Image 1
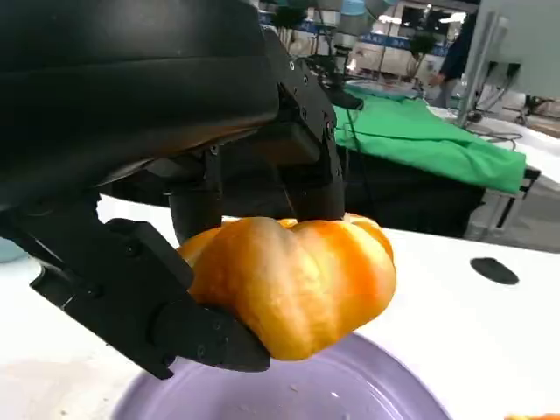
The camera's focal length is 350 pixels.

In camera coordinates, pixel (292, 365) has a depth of 24.9 centimeters.
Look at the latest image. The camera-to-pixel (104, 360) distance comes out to 23.9 centimeters.
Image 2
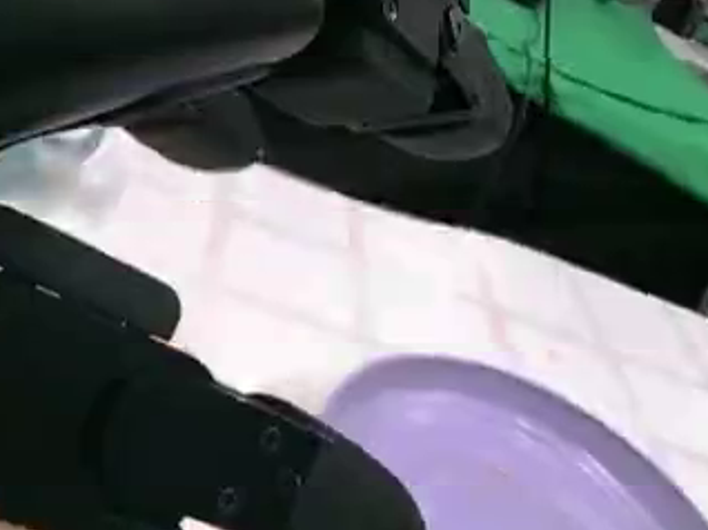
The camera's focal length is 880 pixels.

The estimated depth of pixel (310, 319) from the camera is 46.0 centimeters.
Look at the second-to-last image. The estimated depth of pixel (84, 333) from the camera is 25.6 centimeters.
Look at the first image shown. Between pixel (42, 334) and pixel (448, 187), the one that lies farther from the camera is pixel (448, 187).
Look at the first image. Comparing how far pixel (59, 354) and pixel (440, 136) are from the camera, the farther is pixel (440, 136).
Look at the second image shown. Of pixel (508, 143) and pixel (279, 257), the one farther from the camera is pixel (508, 143).
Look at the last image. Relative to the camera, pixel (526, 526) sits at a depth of 38.1 centimeters.
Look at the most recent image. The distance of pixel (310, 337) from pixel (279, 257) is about 7.2 centimeters.
